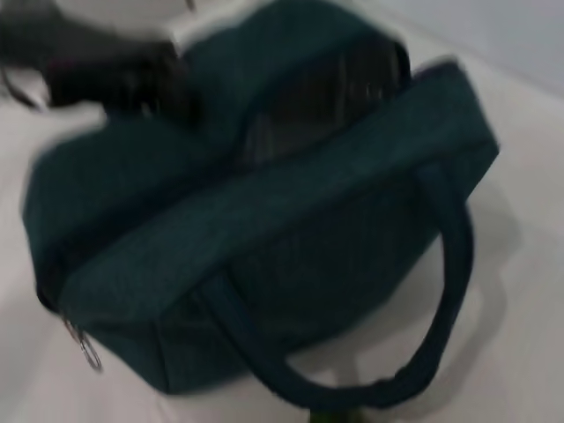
> Depth comparison between the spot at column 537, row 149 and the spot at column 506, row 396: which is farther?
The spot at column 537, row 149.
> What's the as-the-crow-flies distance from the spot at column 537, row 149 to the spot at column 9, row 405? Report lengths in centimeters.
52.0 centimetres.
> depth of the spot at column 9, row 405
Report lengths in centimeters.
45.2 centimetres.
> What depth does the camera see the spot at column 509, row 181 at? Report lengths in centimeters.
49.1 centimetres.
> Say how far the spot at column 509, row 181 is from the spot at column 506, row 396. Report lengths in centimeters.
20.0 centimetres.
